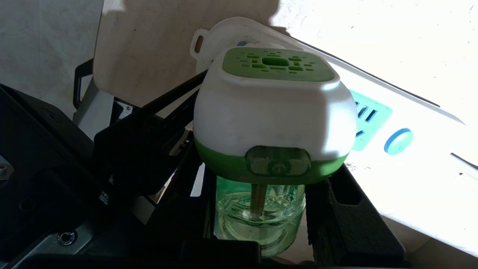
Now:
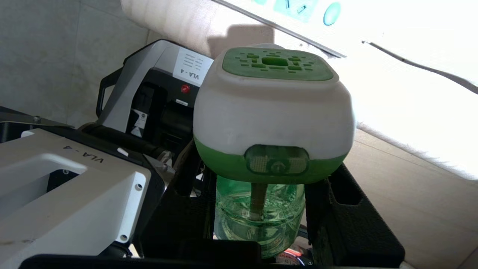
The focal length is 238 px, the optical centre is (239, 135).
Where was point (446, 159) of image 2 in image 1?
out of view
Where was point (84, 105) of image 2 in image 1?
[59, 85]
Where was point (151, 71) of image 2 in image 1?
hidden
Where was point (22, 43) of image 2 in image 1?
out of view
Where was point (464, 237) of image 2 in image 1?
hidden
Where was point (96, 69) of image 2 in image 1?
[68, 45]
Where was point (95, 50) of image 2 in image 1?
[64, 22]
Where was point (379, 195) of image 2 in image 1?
hidden
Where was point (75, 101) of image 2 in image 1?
[47, 80]
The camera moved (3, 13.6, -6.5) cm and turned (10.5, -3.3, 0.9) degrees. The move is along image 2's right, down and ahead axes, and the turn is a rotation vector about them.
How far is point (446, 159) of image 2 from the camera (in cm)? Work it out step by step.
Match in image 1: out of view, so can't triangulate
Estimated depth ≈ 27.4 cm
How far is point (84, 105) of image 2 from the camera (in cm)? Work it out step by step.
Match in image 1: (59, 85)
Lens distortion: small
With the camera's turn undone = (59, 85) rotated by (-10.5, 3.3, -0.9) degrees = (82, 133)
Parallax in y = 133 − 105 = 28 px
Pixels from centre = 133 − 135 = -2 px
Depth = (focal length × move down − pixels from centre × move ahead) / parallax = (238 × 13.6 − (-2) × (-6.5)) / 28 = (3236.8 − 13) / 28 = 3223.8 / 28 = 115.1 cm
